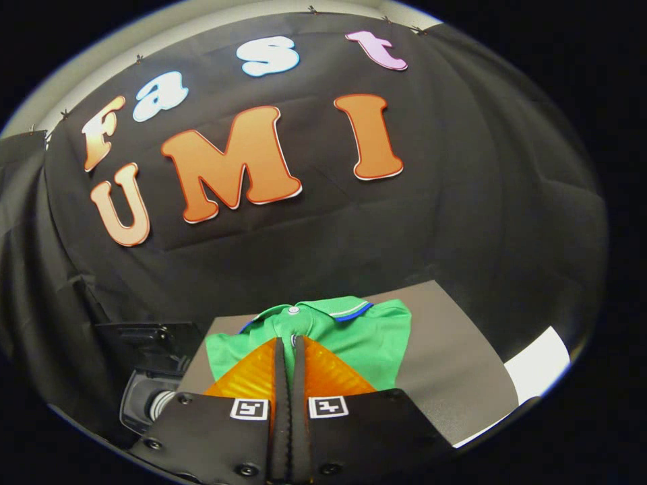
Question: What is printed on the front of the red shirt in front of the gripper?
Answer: The shirt is green, not red.

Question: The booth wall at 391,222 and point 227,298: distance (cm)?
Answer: 61.6 centimeters

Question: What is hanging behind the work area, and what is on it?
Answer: A black cloth backdrop hangs behind the work area, with large colorful letters on it.

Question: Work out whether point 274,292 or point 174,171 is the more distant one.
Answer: point 274,292

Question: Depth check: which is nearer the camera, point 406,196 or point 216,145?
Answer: point 216,145

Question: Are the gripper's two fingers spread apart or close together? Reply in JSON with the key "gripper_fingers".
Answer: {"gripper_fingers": "close together"}

